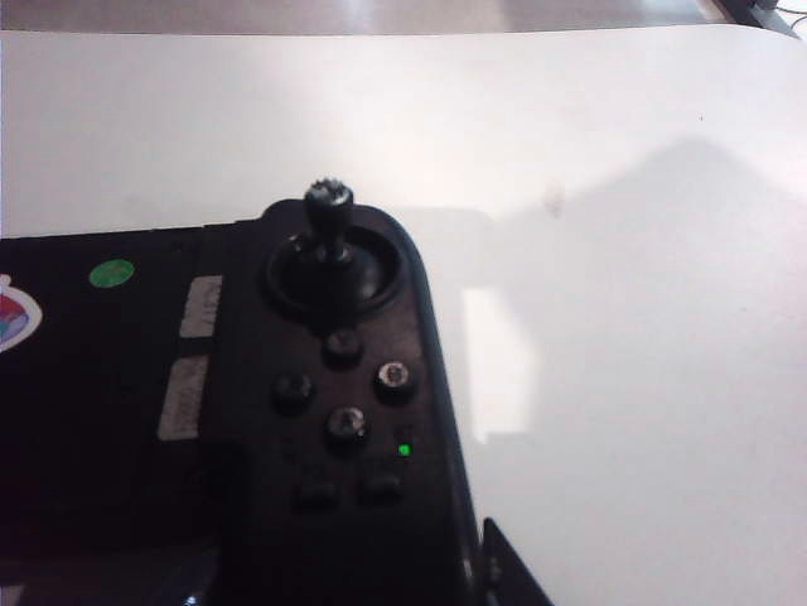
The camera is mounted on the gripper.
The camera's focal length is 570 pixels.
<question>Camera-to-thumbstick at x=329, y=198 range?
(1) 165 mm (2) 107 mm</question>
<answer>(2)</answer>
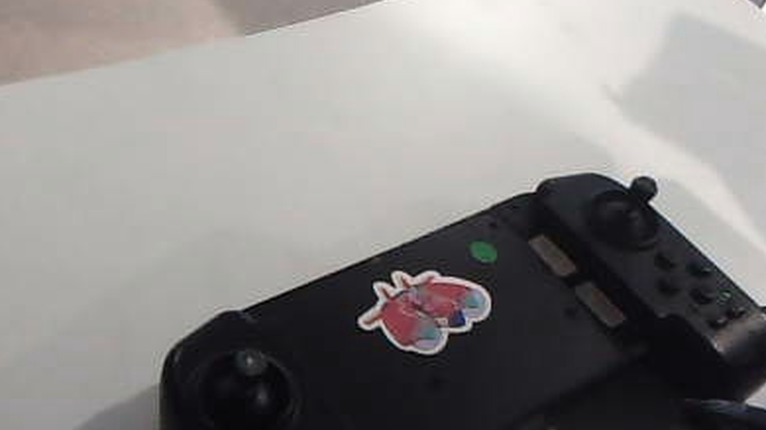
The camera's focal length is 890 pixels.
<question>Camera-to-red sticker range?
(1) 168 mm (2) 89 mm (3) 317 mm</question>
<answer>(3)</answer>
